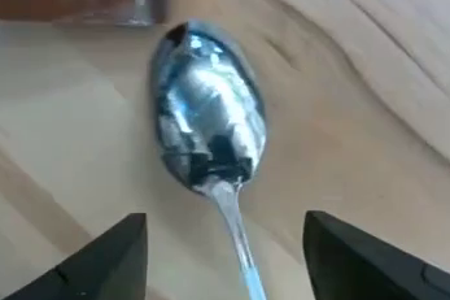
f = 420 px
Find: distance between gripper tips and the spoon @ 206,96. Use centimetres. A rough figure will do.
Answer:
4 centimeters
